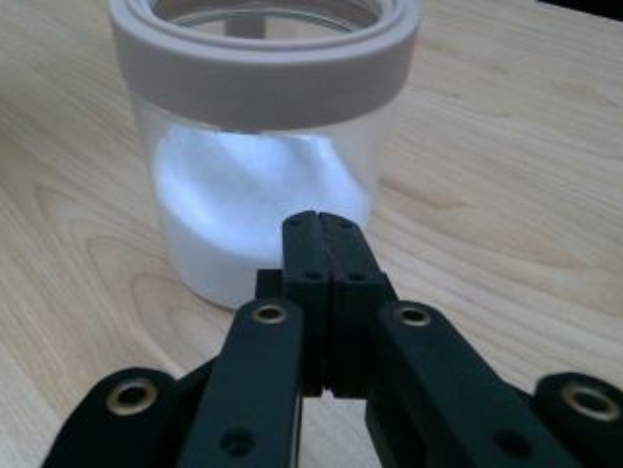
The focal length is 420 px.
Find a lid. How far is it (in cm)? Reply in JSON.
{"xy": [246, 80], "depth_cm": 8.6}
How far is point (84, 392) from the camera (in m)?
0.129
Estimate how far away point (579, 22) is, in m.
0.367
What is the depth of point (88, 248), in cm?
16.9
